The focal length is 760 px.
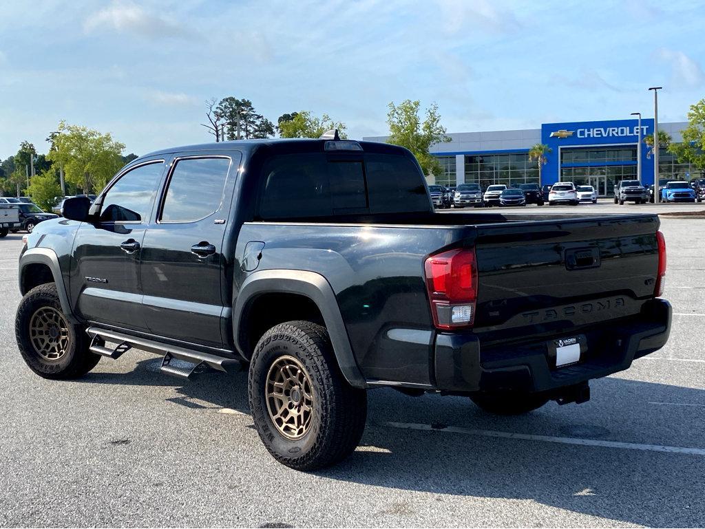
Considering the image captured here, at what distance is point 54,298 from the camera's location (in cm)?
639

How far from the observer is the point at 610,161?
7475cm

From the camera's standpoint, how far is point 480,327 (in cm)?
372

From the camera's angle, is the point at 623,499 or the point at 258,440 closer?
the point at 623,499

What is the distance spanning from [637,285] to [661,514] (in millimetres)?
1419

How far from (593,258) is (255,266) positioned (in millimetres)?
1939

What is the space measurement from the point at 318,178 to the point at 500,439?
2103 millimetres

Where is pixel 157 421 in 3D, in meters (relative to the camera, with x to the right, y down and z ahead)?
(-1.36, 1.10, 5.31)

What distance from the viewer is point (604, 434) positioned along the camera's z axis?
4910 mm

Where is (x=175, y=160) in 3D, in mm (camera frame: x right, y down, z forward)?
(-1267, -746, 5453)

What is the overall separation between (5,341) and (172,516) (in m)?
5.44

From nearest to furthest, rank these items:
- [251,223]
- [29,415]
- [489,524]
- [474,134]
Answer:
[489,524] → [251,223] → [29,415] → [474,134]

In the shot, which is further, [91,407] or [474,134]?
[474,134]

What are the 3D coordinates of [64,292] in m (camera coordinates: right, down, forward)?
(-2.34, 0.23, 6.18)

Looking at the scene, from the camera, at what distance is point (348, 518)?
145 inches

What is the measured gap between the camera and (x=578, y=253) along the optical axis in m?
4.12

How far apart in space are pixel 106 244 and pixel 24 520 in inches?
97.9

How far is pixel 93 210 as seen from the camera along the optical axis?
236 inches

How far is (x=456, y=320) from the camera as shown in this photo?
365cm

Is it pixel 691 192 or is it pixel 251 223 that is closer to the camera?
pixel 251 223

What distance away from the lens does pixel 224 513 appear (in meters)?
3.74

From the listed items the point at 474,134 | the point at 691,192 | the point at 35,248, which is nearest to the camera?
the point at 35,248

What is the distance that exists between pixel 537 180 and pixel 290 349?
251 feet
